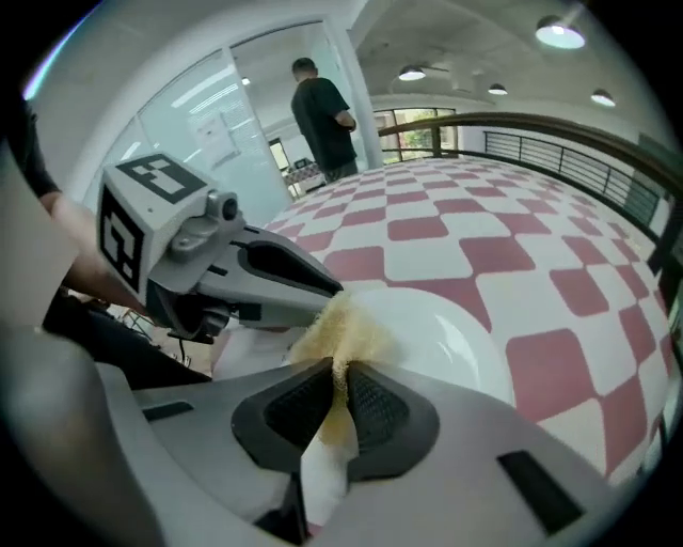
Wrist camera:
### Is it the spot at pixel (212, 288) or the spot at pixel (425, 335) that's closer to the camera?
In the comparison between the spot at pixel (212, 288) and the spot at pixel (425, 335), the closer to the camera is the spot at pixel (212, 288).

### What distance separates the spot at pixel (376, 144) from the camera?
Looking through the camera, the spot at pixel (376, 144) is about 134.4 centimeters away.

### What distance is there between the spot at pixel (224, 280) and the spot at pixel (288, 391)?
The spot at pixel (224, 280) and the spot at pixel (288, 391) sit about 7.2 centimeters from each other.

### Is the spot at pixel (288, 391) out past 3 centimeters from the camera? (Y/N)
Y

### Estimate how far from the lens the spot at pixel (224, 280) is.
Seen from the camera, the spot at pixel (224, 280) lies at a depth of 8.4 centimeters.

### For this image, is the spot at pixel (411, 299) less than 8 centimeters away from the camera? (Y/N)
N

### Depth estimate for the spot at pixel (320, 340), please.
The distance between the lens and the spot at pixel (320, 340) is 12.4 centimeters.

### Between the spot at pixel (320, 340) and the spot at pixel (425, 335), what's the distance?
Between the spot at pixel (320, 340) and the spot at pixel (425, 335), the distance is 8.2 centimeters.

